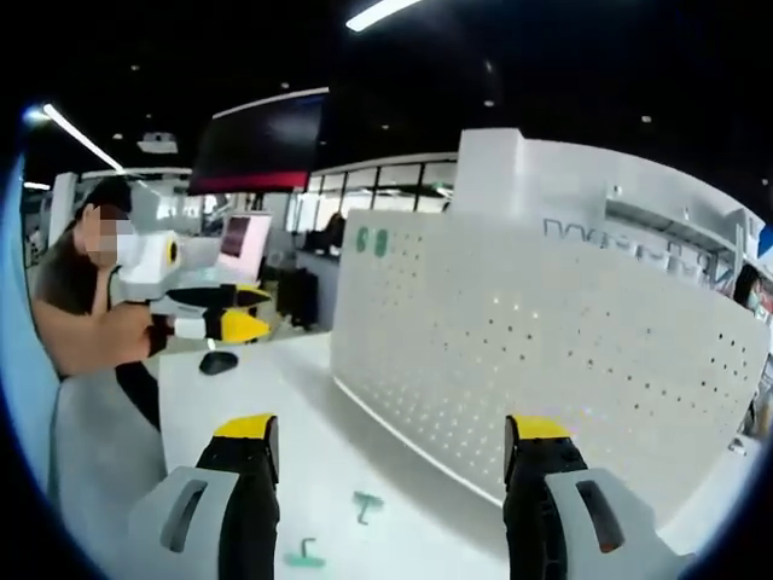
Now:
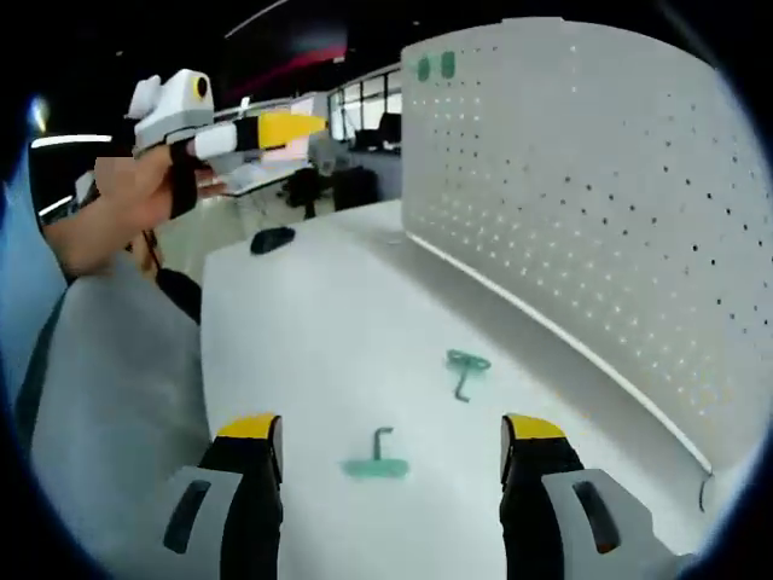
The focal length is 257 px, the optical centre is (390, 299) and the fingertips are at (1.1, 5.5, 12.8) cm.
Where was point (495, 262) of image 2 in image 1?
[399, 415]
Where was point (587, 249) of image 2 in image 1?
[475, 404]
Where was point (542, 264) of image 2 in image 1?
[438, 413]
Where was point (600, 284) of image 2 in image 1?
[484, 431]
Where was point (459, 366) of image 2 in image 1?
[362, 500]
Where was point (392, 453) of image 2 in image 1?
[314, 554]
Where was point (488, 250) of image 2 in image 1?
[394, 406]
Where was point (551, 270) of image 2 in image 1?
[445, 418]
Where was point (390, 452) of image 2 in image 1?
[313, 553]
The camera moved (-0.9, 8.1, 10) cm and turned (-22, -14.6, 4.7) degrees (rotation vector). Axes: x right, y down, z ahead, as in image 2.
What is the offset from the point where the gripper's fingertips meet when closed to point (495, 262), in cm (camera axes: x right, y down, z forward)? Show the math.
Same point in image 1: (399, 415)
Lens distortion: too large to triangulate
Depth by eye: about 32.5 cm
Right of the camera: about 14.3 cm
Down from the camera: about -5.0 cm
Offset = (right, down, depth) - fingertips = (14.3, -5.0, 32.5) - (1.1, 5.5, 12.8) = (13.2, -10.5, 19.7) cm
Would the fingertips close on that exact spot? no
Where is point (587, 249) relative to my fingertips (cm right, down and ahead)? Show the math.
Same point in image 1: (475, 404)
Lens distortion: too large to triangulate
Depth by eye: about 20.3 cm
Right of the camera: about 20.3 cm
Down from the camera: about -5.1 cm
Offset = (right, down, depth) - fingertips = (20.3, -5.1, 20.3) - (1.1, 5.5, 12.8) = (19.2, -10.6, 7.5) cm
Would the fingertips close on that exact spot? no
